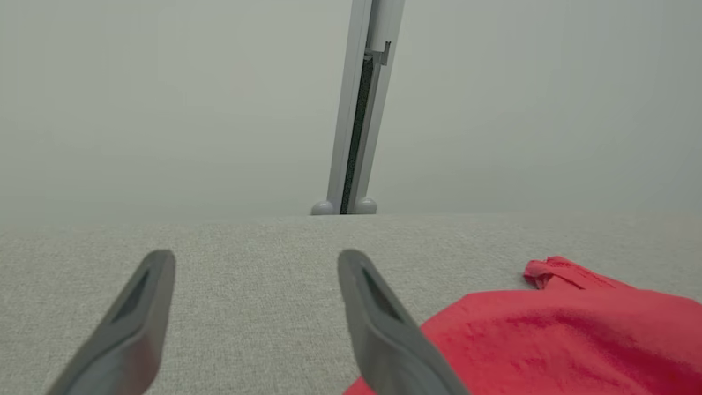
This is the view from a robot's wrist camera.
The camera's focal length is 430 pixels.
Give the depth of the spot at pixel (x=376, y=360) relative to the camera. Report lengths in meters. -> 0.081 m
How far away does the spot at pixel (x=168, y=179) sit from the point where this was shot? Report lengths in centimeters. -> 70.5 cm
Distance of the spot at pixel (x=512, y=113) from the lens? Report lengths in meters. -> 0.858 m
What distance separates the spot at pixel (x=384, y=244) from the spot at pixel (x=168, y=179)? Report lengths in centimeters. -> 45.5 cm
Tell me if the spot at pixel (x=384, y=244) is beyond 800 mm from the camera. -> no
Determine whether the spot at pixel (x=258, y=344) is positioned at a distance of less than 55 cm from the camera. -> yes
